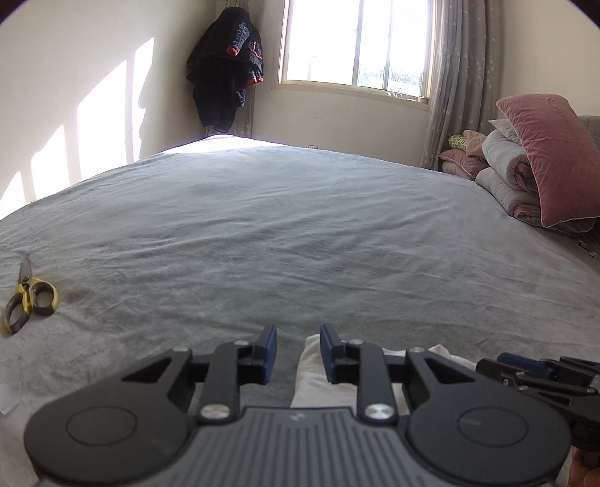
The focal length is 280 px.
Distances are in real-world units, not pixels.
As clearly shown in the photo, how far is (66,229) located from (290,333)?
496 millimetres

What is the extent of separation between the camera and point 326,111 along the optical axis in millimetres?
2242

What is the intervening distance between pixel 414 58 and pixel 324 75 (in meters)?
0.899

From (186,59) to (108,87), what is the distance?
2.995 ft

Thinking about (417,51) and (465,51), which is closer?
(465,51)

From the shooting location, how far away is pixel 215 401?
0.206 ft

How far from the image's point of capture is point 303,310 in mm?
306

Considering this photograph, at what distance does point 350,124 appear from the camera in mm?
2256

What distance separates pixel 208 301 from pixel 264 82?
256.4cm

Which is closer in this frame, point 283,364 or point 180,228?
point 283,364

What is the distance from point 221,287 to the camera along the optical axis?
324 millimetres

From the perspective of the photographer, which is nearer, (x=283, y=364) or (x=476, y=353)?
(x=283, y=364)

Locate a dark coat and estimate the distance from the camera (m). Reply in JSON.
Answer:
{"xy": [225, 79], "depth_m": 1.845}

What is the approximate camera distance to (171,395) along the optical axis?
0.067m

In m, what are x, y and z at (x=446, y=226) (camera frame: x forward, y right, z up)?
(0.604, 0.357, 0.089)

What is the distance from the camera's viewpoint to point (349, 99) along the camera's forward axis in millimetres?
2159

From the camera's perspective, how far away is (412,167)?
4.459 feet

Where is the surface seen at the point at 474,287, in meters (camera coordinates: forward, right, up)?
(0.379, 0.277, -0.038)

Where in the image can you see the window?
(356, 45)
